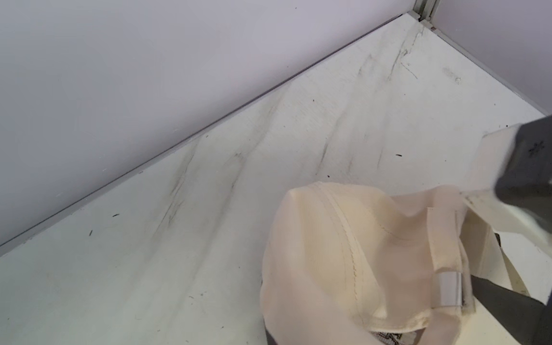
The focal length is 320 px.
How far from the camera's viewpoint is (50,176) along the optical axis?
0.359 m

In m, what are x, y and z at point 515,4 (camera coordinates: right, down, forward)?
(0.376, -0.245, 0.485)

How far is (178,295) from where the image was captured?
32.2 cm

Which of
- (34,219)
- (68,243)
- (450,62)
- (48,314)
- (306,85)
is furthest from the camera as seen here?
(450,62)

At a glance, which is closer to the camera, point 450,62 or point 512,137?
point 512,137

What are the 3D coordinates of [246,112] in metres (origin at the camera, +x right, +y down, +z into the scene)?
(-0.036, -0.072, 0.443)

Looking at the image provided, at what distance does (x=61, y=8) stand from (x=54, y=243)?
0.677 ft

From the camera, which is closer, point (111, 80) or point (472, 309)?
point (472, 309)

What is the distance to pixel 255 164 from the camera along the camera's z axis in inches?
15.77

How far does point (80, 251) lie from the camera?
34.7 centimetres

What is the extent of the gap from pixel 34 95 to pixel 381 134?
36.2cm

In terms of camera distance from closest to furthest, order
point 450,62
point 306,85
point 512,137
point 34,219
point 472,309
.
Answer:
point 512,137 → point 472,309 → point 34,219 → point 306,85 → point 450,62

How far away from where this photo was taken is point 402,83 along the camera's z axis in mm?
476

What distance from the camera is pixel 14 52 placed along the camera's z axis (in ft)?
0.904

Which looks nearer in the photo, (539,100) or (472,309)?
(472,309)

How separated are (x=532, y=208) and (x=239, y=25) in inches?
13.78

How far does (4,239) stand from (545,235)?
1.528 feet

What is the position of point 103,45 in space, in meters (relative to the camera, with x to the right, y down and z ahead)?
(-0.145, -0.101, 0.311)

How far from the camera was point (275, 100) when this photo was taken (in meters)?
0.454

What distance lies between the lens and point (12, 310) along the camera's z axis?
0.319 metres

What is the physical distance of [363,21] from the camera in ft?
1.741

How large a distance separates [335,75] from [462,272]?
354mm

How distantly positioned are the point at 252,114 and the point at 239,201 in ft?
0.401
